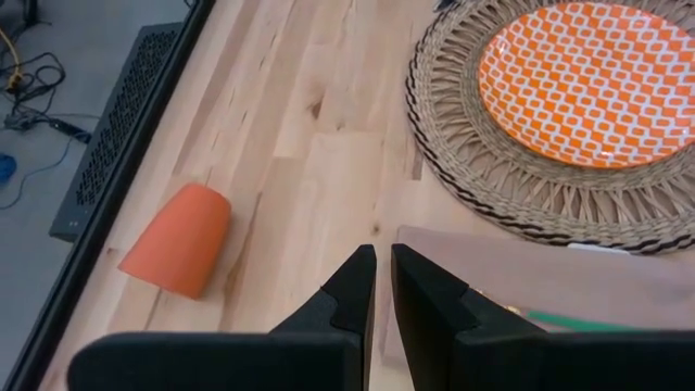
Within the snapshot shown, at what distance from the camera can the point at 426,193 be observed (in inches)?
14.37

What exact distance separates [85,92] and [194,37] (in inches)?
69.76

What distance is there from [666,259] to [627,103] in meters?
0.154

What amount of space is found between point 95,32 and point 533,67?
2.522m

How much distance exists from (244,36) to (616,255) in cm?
53.0

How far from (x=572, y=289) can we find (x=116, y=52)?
7.799ft

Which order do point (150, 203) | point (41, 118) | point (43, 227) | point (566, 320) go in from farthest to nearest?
point (41, 118)
point (43, 227)
point (150, 203)
point (566, 320)

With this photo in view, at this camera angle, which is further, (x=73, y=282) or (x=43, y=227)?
(x=43, y=227)

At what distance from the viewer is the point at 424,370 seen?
7.4 centimetres

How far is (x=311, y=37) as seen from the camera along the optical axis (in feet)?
1.611

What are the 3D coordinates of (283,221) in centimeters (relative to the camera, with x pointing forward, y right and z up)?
(38.5, -7.2, -2.4)

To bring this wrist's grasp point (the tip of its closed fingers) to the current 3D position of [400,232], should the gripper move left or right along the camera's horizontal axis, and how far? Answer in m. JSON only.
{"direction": "right", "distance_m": 0.039}

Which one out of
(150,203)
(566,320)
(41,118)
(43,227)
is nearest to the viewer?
(566,320)

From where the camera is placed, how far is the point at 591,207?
0.324m

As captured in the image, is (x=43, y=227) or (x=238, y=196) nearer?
(x=238, y=196)

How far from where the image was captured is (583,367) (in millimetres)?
35

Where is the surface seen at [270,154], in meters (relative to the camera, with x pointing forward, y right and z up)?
(0.423, -0.095, 0.053)

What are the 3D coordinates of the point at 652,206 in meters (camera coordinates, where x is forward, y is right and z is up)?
(0.313, 0.272, -0.007)

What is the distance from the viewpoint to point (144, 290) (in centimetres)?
38.3

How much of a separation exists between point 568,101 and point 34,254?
6.404ft

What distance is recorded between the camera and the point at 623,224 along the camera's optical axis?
1.022 ft

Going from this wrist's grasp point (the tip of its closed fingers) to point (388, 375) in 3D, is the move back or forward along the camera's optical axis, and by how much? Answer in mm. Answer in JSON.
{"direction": "forward", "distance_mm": 195}

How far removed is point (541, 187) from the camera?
342 mm

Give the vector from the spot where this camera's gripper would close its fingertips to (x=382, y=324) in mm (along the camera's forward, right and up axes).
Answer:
(213, 20, -96)

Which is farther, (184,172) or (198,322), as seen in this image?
(184,172)

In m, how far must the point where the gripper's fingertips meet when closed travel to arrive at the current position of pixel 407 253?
0.014

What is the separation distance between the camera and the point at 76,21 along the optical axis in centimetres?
212.8
